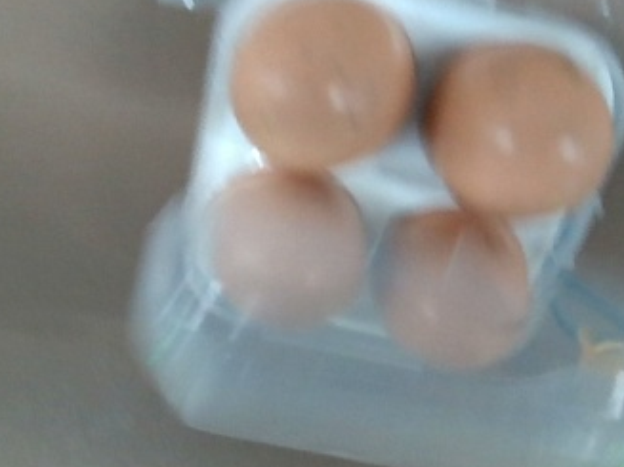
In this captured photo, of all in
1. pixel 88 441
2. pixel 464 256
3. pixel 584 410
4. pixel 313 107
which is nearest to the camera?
pixel 313 107

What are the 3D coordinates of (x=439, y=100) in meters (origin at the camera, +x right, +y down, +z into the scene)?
(0.031, -0.032, 0.180)

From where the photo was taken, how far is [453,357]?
0.207 meters

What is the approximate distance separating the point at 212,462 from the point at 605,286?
0.158 m

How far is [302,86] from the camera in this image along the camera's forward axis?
0.166m

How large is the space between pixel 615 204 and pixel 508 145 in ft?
0.246

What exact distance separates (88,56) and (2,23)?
24 millimetres

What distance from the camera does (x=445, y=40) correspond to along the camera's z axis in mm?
184

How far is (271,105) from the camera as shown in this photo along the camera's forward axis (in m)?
0.169

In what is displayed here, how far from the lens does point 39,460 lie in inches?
11.16

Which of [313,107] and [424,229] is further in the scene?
[424,229]

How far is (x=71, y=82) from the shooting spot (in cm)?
21.2

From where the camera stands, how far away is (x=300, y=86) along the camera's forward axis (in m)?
0.166

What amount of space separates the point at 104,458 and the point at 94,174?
12.0cm

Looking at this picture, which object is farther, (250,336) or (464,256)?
(250,336)

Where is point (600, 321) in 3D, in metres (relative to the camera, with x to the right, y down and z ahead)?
(0.096, 0.029, 0.246)

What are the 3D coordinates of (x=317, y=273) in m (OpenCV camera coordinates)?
(0.001, 0.010, 0.190)

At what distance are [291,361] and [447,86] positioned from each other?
10.7 centimetres

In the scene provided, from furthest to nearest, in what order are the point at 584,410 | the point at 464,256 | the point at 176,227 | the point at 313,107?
1. the point at 584,410
2. the point at 176,227
3. the point at 464,256
4. the point at 313,107

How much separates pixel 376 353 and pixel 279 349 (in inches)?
1.24

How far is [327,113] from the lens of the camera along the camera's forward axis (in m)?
0.168

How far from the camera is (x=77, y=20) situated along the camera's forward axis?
204 millimetres

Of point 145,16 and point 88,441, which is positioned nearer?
point 145,16
